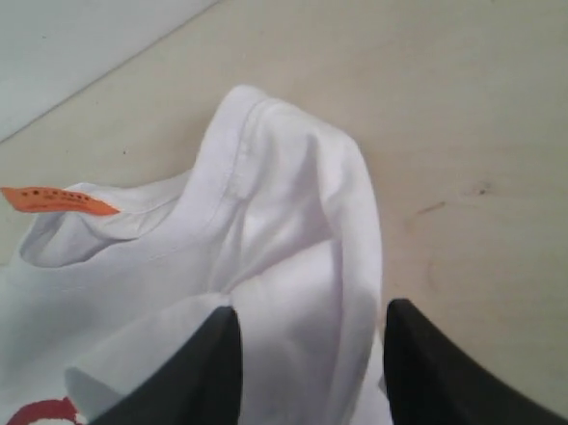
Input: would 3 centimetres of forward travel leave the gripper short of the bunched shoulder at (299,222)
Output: yes
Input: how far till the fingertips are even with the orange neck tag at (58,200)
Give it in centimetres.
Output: 10 centimetres
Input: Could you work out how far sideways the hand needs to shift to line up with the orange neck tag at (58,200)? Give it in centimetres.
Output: 11 centimetres to the left
